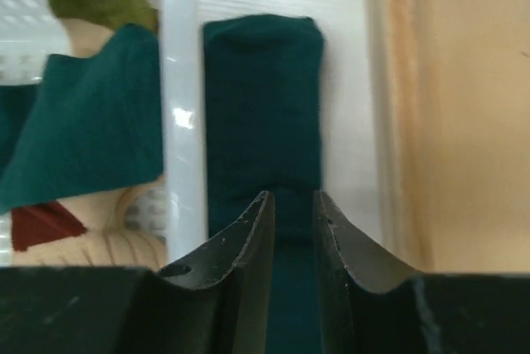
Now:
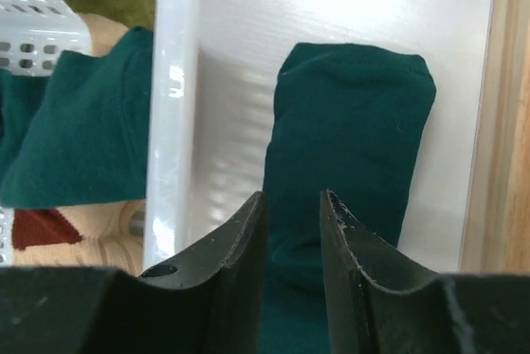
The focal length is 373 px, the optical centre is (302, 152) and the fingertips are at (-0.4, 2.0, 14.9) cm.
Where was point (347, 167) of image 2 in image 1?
[264, 125]
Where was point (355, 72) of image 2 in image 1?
[255, 37]
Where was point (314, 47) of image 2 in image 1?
[219, 23]
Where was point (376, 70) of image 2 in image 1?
[274, 34]
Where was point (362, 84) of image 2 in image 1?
[263, 47]
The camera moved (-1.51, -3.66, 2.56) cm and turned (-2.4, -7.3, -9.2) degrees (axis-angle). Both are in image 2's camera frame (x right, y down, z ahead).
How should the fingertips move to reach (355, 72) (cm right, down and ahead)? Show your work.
In image 1: (255, 37)
Lens distortion: small
Without the rotation = (255, 37) rotated by (2.4, 7.3, 9.2) degrees = (323, 18)
Disparity in y = 18 − 72 = -54 px
Pixels from centre = 18 − 152 = -134 px
Depth = (focal length × move down − pixels from centre × move ahead) ÷ disparity = (373 × (-3.66) − (-134) × 2.56) ÷ (-54) = (-1365.18 − (-343.04)) ÷ (-54) = -1022.14 ÷ (-54) = 18.9 cm
Right of the camera = (x − centre x) × depth ÷ focal length = (355 − 302) × 18.9 ÷ 373 = 2.7 cm
Down from the camera = (y − centre y) × depth ÷ focal length = (72 − 152) × 18.9 ÷ 373 = -4.1 cm
Offset = (right, down, depth) − fingertips = (2.7, -4.1, 18.9) − (-0.4, 2.0, 14.9) = (3.1, -6.1, 4.0) cm
If I closed now, would that point be between the fingertips? no
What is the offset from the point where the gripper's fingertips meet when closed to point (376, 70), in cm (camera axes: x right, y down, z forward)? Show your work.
In image 1: (274, 34)
Lens distortion: small
Without the rotation = (274, 34) rotated by (2.4, 7.3, 9.2) degrees = (342, 17)
Disparity in y = 17 − 70 = -53 px
Pixels from centre = 17 − 152 = -135 px
Depth = (focal length × move down − pixels from centre × move ahead) ÷ disparity = (373 × (-3.66) − (-135) × 2.56) ÷ (-53) = (-1365.18 − (-345.6)) ÷ (-53) = -1019.58 ÷ (-53) = 19.2 cm
Right of the camera = (x − centre x) × depth ÷ focal length = (376 − 302) × 19.2 ÷ 373 = 3.8 cm
Down from the camera = (y − centre y) × depth ÷ focal length = (70 − 152) × 19.2 ÷ 373 = -4.2 cm
Offset = (right, down, depth) − fingertips = (3.8, -4.2, 19.2) − (-0.4, 2.0, 14.9) = (4.2, -6.2, 4.3) cm
If I closed now, would that point be between the fingertips? no
